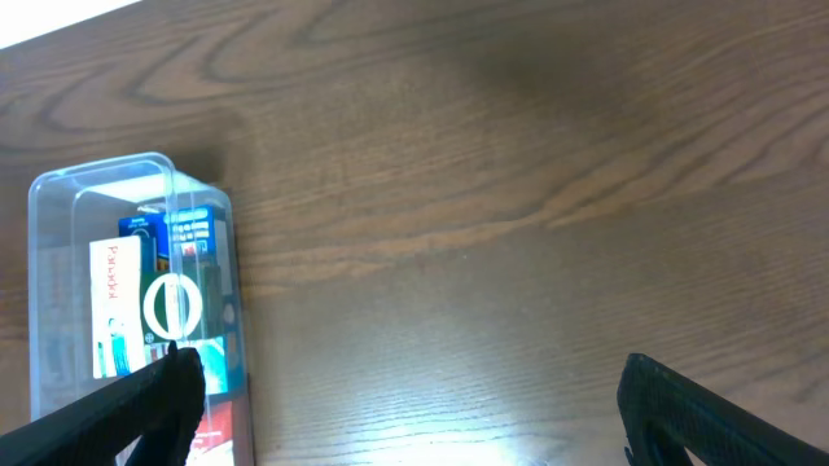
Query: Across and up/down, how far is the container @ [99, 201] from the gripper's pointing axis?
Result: Left: 11.4in and down: 2.5in
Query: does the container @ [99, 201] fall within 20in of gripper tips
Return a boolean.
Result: True
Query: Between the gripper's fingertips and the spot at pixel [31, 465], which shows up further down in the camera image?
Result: The spot at pixel [31, 465]
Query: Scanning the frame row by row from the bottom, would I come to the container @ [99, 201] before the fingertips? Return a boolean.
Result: False
